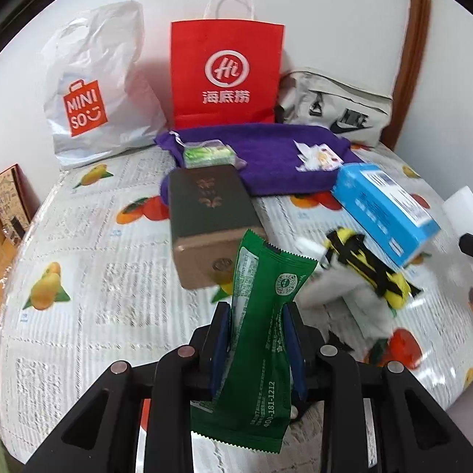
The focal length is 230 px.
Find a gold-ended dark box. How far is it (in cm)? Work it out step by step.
Pixel: (209, 221)
Edges: (170, 230), (261, 223)
Apparent span = sqrt((261 - 170)**2 + (230 - 223)**2) = 91 px
True span ~ 7.6 cm
Depth = focal length * true span / apparent span = 230 * 7.6 / 91 = 19.2 cm
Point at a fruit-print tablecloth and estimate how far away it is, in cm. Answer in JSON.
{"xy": [95, 276], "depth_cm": 20.1}
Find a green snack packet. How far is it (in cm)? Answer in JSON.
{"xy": [260, 349], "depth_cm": 10.2}
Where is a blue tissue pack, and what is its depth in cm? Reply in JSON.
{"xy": [384, 206], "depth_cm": 24.7}
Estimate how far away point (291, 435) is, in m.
0.13
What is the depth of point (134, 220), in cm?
26.1
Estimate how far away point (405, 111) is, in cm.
55.6
